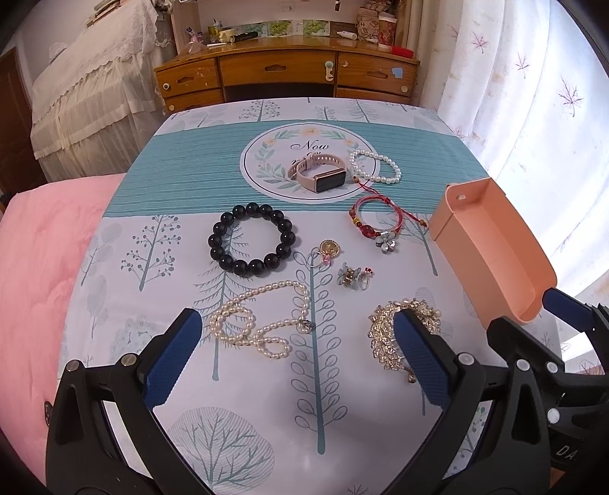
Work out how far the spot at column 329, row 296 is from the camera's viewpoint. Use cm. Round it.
21
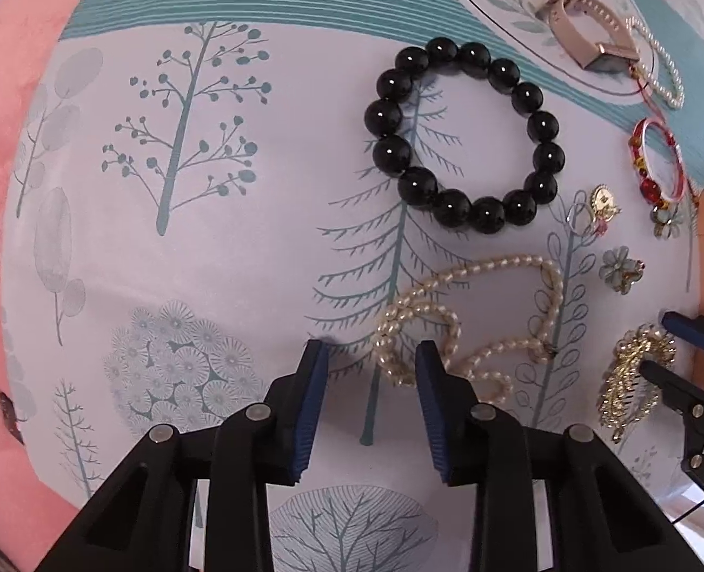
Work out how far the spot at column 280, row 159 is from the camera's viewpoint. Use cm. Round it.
12
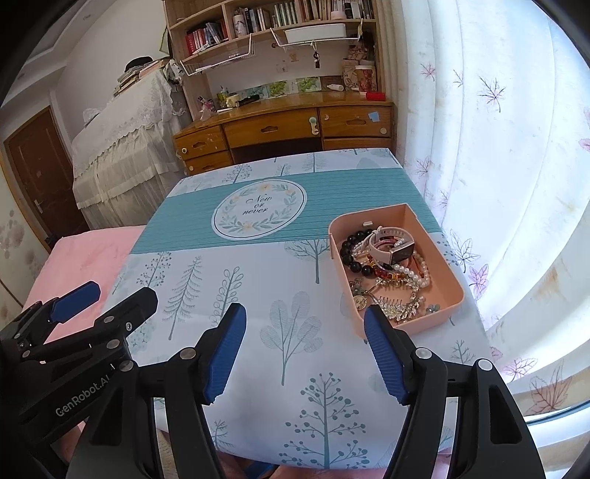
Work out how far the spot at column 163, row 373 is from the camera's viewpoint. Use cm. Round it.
7
